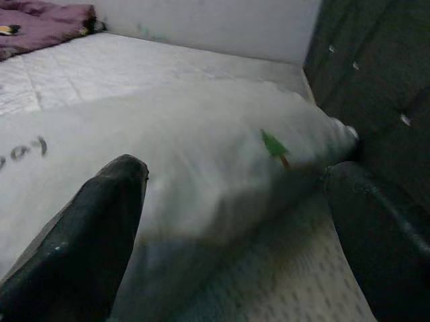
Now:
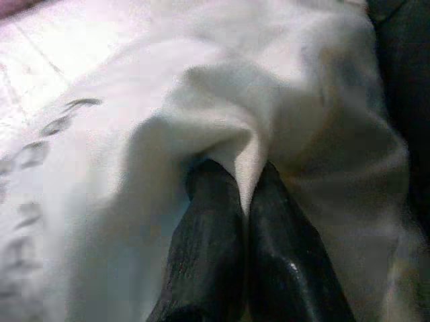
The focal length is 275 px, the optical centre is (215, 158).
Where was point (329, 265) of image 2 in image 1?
on the gripper
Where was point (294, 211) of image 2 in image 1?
on the gripper
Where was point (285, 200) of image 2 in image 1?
on the gripper
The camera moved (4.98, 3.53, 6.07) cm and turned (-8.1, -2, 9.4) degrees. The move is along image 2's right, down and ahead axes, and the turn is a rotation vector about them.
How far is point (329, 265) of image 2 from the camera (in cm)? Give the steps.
In image 1: it moves with the camera, so can't triangulate
Depth by eye ≈ 5.8 cm
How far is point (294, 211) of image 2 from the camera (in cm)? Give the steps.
In image 1: it moves with the camera, so can't triangulate
Depth by eye ≈ 6.6 cm
